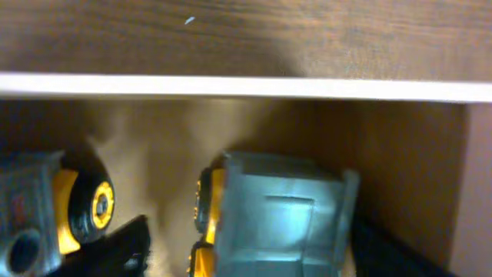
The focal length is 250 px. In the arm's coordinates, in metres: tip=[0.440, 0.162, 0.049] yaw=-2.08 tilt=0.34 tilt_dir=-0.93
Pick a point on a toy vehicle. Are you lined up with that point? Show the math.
Toy vehicle: at (274, 208)
Spot straight below the gripper: (243, 229)
Gap right in the picture ~ 0.007 m
Gap up in the picture ~ 0.014 m
Picture right, in the arm's axes = (cos(yaw), sin(yaw)) = (cos(-2.08), sin(-2.08)) = (-0.487, -0.873)
Picture up, in the arm's axes = (-sin(yaw), cos(yaw)) = (0.873, -0.487)
Move = gap right * picture right + gap up * picture up = 0.007 * (-0.487, -0.873) + 0.014 * (0.873, -0.487) = (0.009, -0.013) m
Target = tip + move = (0.440, 0.162) + (0.009, -0.013) = (0.449, 0.149) m
Distance to move = sqrt(0.009**2 + (-0.013)**2) = 0.016 m
Lined up (within 0.02 m)? 0.016 < 0.02, so yes
